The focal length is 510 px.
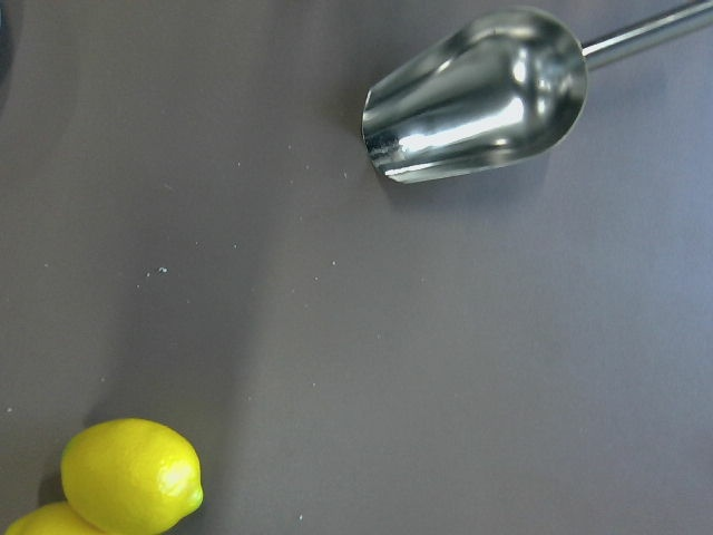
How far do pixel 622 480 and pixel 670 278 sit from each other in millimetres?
156

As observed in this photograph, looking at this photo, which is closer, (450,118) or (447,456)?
(450,118)

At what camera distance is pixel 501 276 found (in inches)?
14.86

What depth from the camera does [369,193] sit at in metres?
0.371

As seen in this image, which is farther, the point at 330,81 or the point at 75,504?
the point at 330,81

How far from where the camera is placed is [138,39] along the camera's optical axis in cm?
36.0

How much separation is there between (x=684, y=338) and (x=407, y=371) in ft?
0.694

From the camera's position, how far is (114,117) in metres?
0.360

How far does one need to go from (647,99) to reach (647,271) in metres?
0.128

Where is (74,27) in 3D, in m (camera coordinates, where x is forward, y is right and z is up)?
(0.357, -0.198, 0.166)

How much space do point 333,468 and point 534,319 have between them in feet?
0.597

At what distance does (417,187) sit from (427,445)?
187 millimetres

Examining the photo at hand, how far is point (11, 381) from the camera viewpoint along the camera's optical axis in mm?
356

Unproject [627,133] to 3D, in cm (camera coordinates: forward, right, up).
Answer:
(38.2, 20.1, 9.9)

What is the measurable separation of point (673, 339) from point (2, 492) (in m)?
0.496

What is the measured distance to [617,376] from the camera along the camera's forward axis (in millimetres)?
384

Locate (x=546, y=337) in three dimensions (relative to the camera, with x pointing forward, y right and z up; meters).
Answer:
(0.380, 0.139, -0.053)

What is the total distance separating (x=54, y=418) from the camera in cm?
35.9

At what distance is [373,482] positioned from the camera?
0.373 metres

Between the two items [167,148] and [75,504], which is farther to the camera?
[167,148]

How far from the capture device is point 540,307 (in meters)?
0.379
